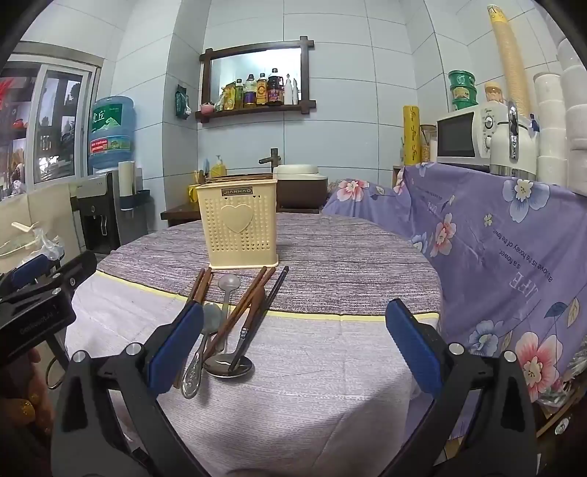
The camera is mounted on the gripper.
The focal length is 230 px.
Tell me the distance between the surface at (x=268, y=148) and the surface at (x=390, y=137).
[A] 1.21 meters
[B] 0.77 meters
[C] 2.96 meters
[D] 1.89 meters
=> B
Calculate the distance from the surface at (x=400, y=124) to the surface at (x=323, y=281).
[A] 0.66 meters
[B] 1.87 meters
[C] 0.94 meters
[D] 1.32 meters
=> D
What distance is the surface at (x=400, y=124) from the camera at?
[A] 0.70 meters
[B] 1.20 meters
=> B
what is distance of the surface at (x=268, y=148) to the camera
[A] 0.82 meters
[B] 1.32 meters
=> B
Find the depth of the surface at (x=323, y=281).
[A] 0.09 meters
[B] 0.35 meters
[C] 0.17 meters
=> B
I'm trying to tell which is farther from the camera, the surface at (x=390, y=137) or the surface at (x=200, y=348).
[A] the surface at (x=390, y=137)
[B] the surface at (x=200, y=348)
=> A
